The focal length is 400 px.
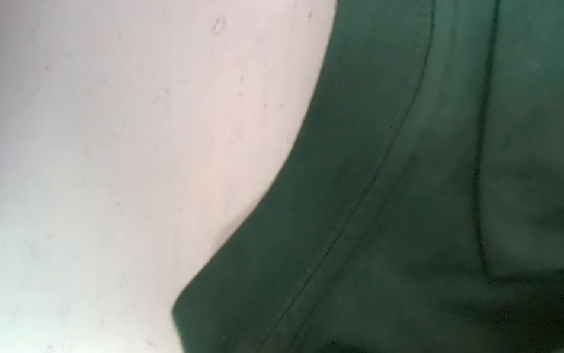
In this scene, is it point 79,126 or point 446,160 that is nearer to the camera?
point 446,160

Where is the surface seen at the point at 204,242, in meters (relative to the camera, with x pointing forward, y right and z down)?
(0.120, -0.021, 0.018)

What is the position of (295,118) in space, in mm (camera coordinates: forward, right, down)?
(112, 5, -14)

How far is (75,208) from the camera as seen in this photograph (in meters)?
0.128

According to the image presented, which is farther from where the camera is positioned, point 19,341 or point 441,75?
point 19,341

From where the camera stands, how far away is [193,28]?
4.63 inches

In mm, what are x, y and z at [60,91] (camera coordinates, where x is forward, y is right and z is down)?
(127, -59, -21)

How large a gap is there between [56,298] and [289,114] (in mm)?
86

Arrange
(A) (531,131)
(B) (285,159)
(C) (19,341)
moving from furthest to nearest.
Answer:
1. (C) (19,341)
2. (B) (285,159)
3. (A) (531,131)

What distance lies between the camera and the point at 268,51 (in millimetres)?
113

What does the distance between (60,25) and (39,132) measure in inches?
1.11

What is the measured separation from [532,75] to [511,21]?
1.3 centimetres

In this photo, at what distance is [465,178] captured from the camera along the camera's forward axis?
0.091 m

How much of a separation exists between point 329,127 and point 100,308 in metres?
0.084

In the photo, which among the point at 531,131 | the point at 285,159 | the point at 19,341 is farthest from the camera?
the point at 19,341

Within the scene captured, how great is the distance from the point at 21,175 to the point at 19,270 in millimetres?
26

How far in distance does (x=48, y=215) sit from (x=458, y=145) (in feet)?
0.380

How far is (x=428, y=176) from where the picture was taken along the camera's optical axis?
0.310ft

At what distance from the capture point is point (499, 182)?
0.280 ft

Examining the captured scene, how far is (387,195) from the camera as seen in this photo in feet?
0.323

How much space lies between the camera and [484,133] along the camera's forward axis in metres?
0.088

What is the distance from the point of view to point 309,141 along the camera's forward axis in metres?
0.107

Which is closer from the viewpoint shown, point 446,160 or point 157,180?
point 446,160
